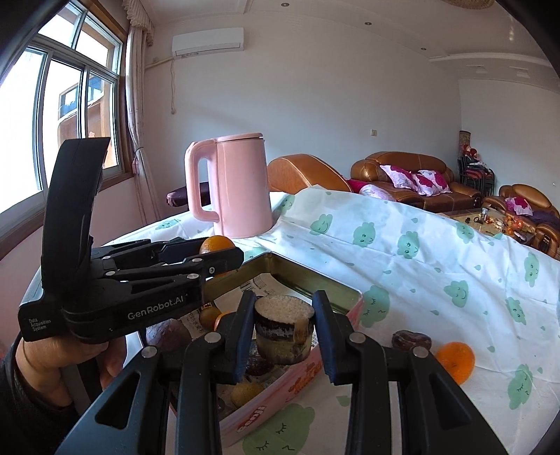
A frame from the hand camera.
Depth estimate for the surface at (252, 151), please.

39.6 centimetres

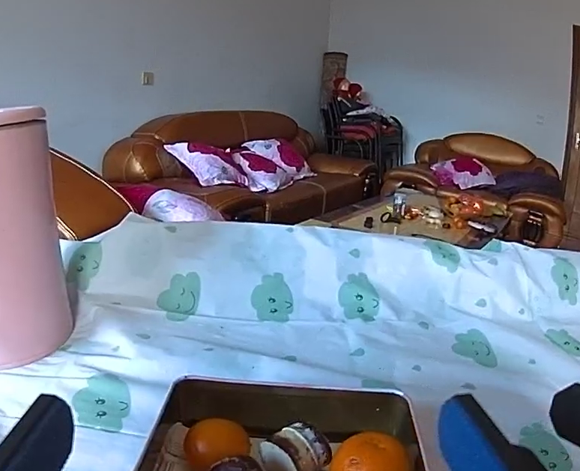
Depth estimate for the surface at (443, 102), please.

429.8 centimetres

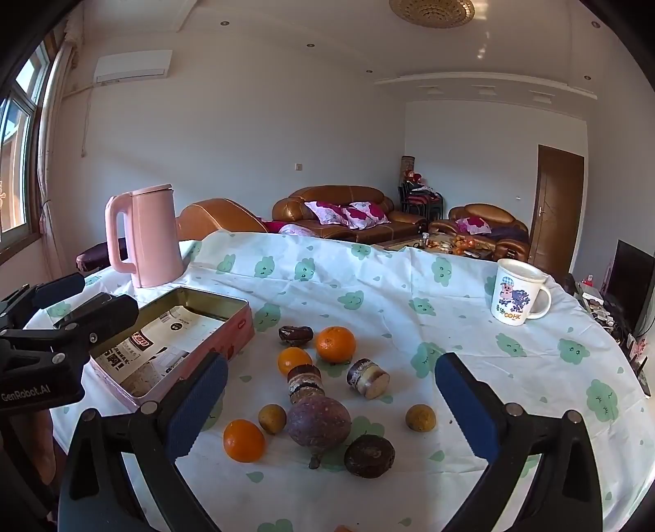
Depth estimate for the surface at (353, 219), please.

284.5 centimetres

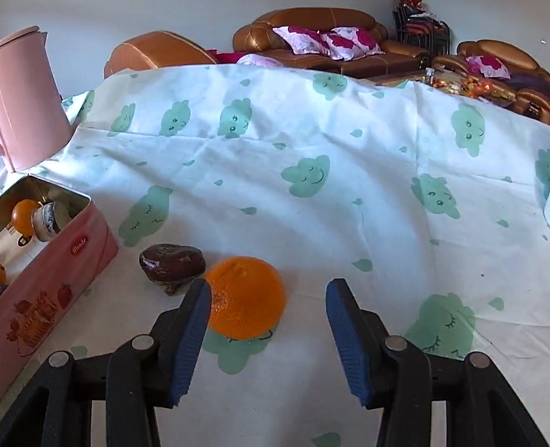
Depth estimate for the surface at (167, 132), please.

36.2 centimetres

